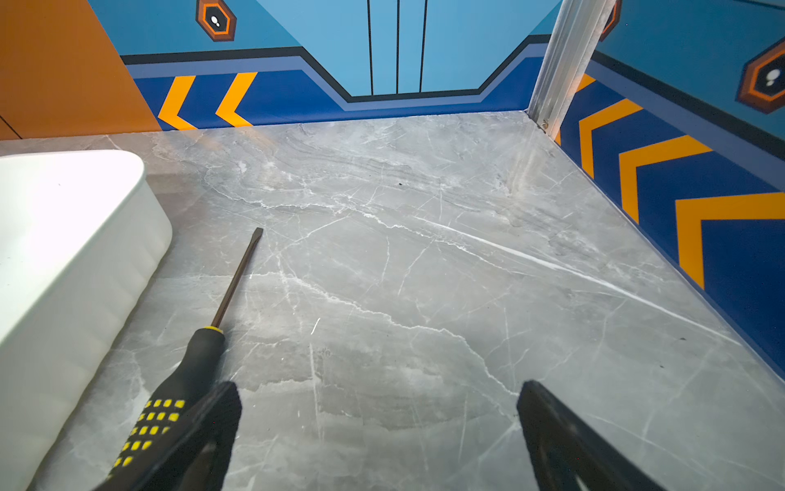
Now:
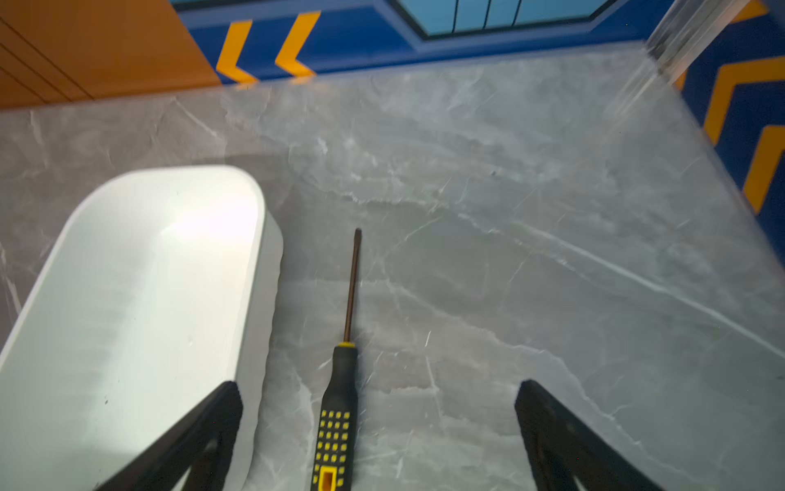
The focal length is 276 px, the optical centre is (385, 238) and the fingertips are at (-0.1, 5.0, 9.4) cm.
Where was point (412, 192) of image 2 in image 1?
[321, 199]
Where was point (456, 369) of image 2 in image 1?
[344, 356]
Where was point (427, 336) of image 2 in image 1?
[314, 323]
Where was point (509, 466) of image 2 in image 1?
[398, 471]
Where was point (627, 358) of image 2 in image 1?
[531, 331]
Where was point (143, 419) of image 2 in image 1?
out of view
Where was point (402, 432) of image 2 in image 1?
[263, 439]
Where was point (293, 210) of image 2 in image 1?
[195, 215]
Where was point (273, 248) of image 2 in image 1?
[151, 232]
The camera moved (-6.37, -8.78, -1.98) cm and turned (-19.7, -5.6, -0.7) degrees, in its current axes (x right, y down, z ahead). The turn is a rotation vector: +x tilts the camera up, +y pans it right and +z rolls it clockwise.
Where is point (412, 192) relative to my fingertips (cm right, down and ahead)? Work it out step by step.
Match in image 1: (321, 199)
Lens distortion: small
Without the rotation = (321, 199) rotated by (19.7, 5.6, 0.7) degrees = (344, 94)
Shift in y = 94 - 192 = -98 px
Pixels from centre = 94 - 238 = -144 px
Depth = (focal length * move down - pixels from centre * move ahead) / shift = (276 * (-8.78) - (-144) * (-1.98)) / (-98) = (-2423.28 - 285.12) / (-98) = -2708.4 / (-98) = 27.6 cm
Right of the camera ≈ 2.8 cm
Down from the camera ≈ -4.3 cm
Offset = (right, down, depth) - fingertips = (2.8, -4.3, 27.6) - (-0.1, 5.0, 9.4) = (2.9, -9.3, 18.2) cm
Between the fingers? no
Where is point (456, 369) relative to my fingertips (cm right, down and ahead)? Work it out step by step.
Match in image 1: (344, 356)
Lens distortion: small
Without the rotation = (344, 356) rotated by (19.7, 5.6, 0.7) degrees = (373, 254)
Shift in y = 254 - 369 = -115 px
Pixels from centre = 254 - 238 = 16 px
Depth = (focal length * move down - pixels from centre * move ahead) / shift = (276 * (-8.78) - 16 * (-1.98)) / (-115) = (-2423.28 - (-31.68)) / (-115) = -2391.6 / (-115) = 20.8 cm
Right of the camera ≈ 5.4 cm
Down from the camera ≈ 9.3 cm
Offset = (right, down, depth) - fingertips = (5.4, 9.3, 20.8) - (-0.1, 5.0, 9.4) = (5.5, 4.3, 11.4) cm
Between the fingers? no
